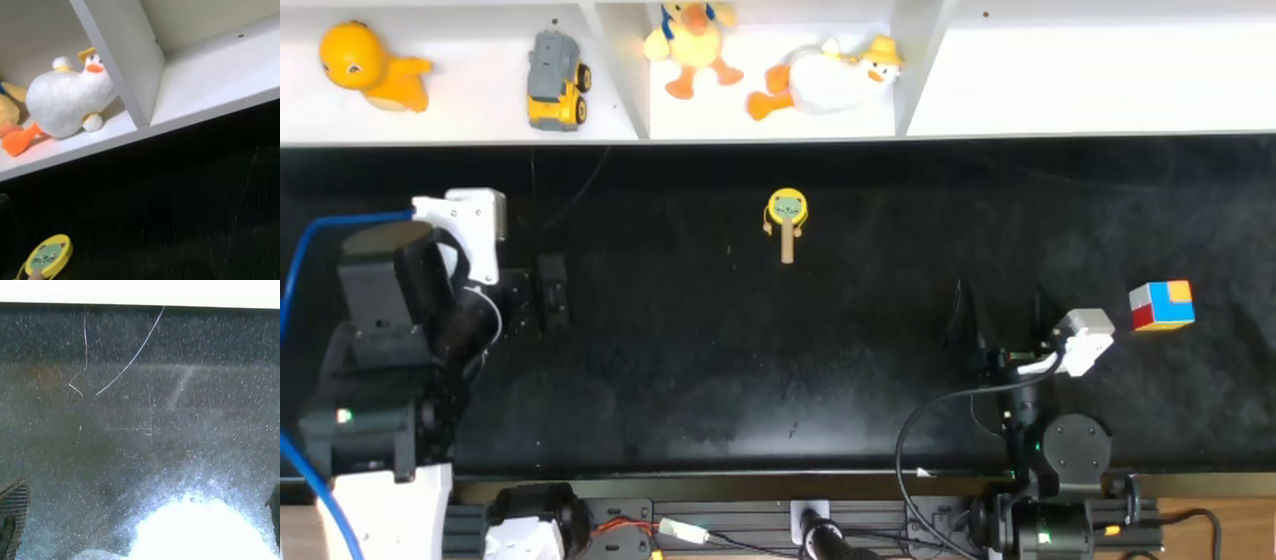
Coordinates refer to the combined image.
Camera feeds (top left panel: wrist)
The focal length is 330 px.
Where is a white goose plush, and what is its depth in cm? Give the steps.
Pixel: (69, 99)
Opposite edges: (44, 73), (64, 137)
Apparent size = √((64 - 44)² + (137 - 73)²) = 67 px
True size ≈ 7.7 cm
Distance from the camera = focal length × true size / apparent size = 330 × 7.7 / 67 = 37.9 cm
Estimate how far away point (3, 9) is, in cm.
44.7
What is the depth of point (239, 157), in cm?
37.7
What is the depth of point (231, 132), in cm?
42.1
